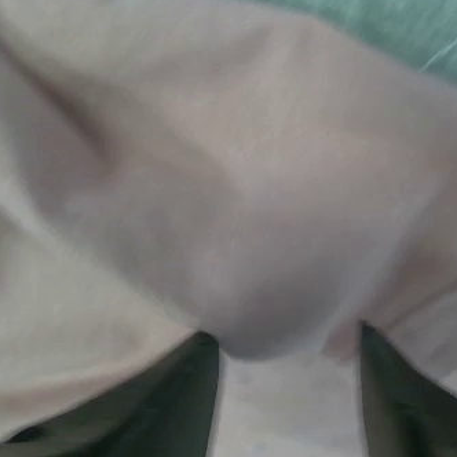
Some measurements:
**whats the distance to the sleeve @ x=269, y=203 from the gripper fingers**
approx. 40 mm

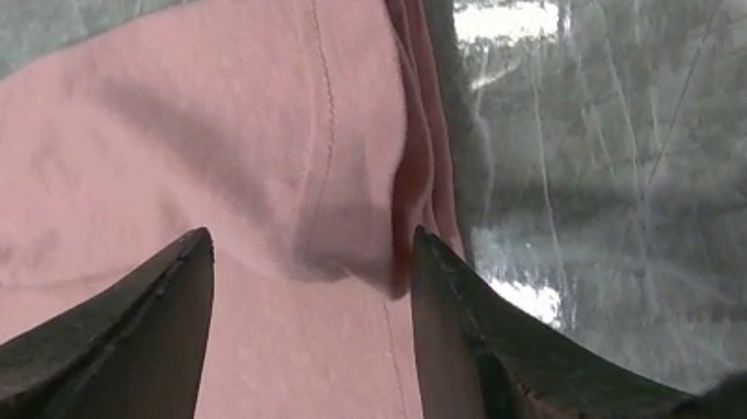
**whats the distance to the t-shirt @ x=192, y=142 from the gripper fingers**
approx. 59 mm

